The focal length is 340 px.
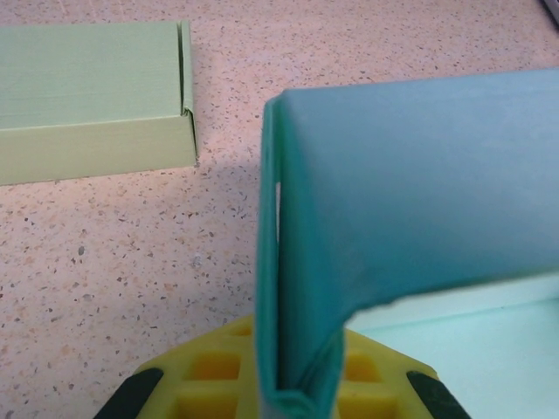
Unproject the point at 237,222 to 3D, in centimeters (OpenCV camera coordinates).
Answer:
(-2.5, 0.8, 20.4)

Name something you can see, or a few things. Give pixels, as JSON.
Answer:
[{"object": "doubled-over teal wall", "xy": [293, 288]}]

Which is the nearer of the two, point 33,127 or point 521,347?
point 521,347

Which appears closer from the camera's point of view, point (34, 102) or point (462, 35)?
point (34, 102)

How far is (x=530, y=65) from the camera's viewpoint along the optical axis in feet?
1.05

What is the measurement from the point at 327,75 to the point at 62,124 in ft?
0.67

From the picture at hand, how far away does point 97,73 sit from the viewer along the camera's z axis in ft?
0.69

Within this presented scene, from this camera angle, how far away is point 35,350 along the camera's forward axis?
15.7cm

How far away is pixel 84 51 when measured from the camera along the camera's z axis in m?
0.22

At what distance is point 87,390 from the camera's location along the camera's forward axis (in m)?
0.15

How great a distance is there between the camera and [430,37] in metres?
0.34

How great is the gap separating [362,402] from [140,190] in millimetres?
190

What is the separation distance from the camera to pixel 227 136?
0.24 meters

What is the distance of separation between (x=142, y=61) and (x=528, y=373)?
249 millimetres

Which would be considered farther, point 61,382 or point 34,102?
point 34,102

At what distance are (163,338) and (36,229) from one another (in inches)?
3.97

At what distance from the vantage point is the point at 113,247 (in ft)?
0.62

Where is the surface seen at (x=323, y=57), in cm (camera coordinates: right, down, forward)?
(4.0, -13.7, 30.5)
